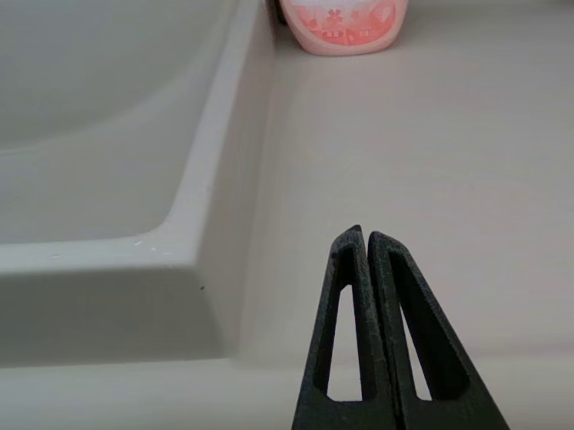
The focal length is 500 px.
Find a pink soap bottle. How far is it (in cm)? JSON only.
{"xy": [343, 21], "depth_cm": 39.1}
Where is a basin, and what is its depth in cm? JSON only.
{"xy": [77, 97], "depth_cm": 42.4}
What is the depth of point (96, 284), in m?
0.18
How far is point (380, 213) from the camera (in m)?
0.27
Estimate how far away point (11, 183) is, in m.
0.40
